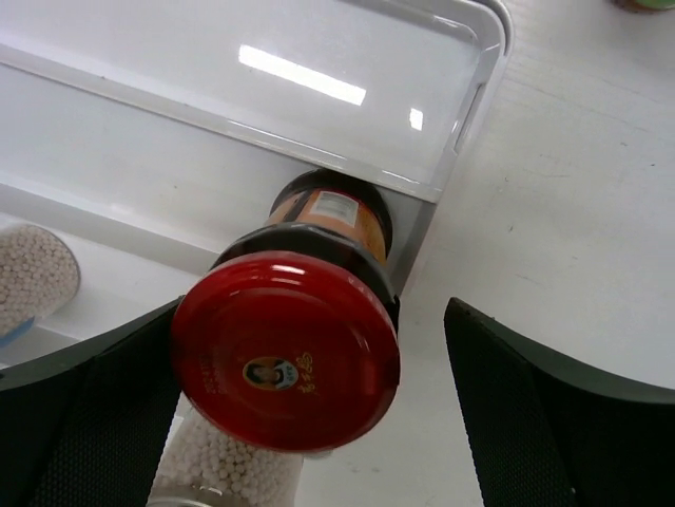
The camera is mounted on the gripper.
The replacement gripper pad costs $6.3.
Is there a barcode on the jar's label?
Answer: Yes, there is.
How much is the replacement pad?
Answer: $6.3
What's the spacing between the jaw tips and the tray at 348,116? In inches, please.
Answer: The tray at 348,116 is 4.4 in away.
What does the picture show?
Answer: A jar with a shiny red lid sits between dark gripper fingers, with white trays and clear containers of small pale beads around it on a white surface.
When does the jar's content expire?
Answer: Can't tell from the photo.
